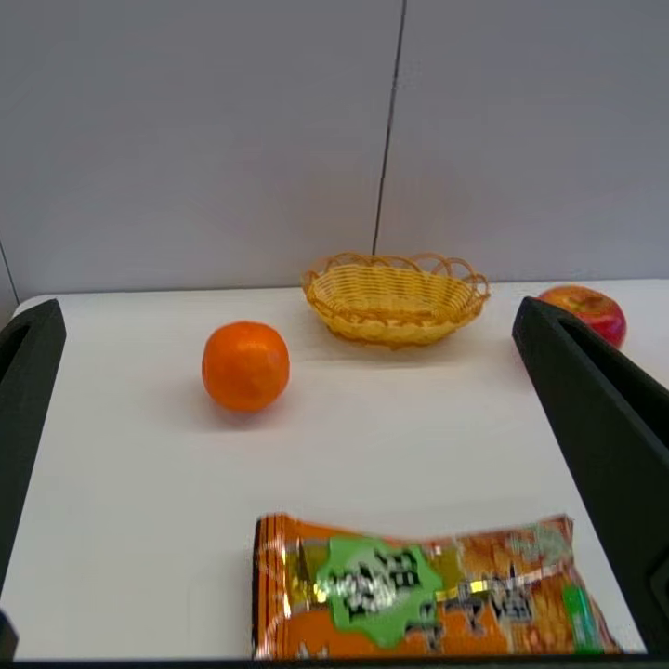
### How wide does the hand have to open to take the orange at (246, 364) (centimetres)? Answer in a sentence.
The real width of the orange at (246, 364) is roughly 7.3 cm.

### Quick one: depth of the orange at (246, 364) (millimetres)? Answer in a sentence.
From the lens, the orange at (246, 364) is about 488 mm away.

